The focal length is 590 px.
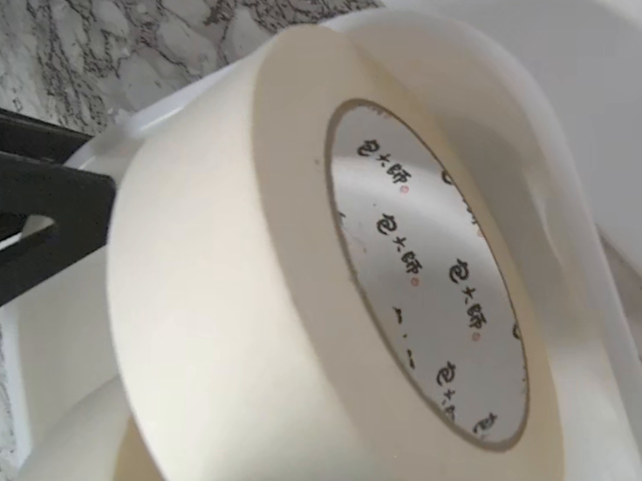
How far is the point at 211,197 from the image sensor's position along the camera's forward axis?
0.091 metres

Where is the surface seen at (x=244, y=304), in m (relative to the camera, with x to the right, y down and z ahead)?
(-0.010, 0.008, 0.085)

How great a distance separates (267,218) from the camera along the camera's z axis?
0.280 ft

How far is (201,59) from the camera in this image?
0.782 feet

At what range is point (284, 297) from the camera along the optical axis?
8.2 centimetres

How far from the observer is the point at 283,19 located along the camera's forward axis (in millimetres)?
223

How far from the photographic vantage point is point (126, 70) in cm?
25.4

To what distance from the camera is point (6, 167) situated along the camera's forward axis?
14.6 centimetres

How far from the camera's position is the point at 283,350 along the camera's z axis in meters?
0.082

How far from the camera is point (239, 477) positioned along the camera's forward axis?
8.6cm
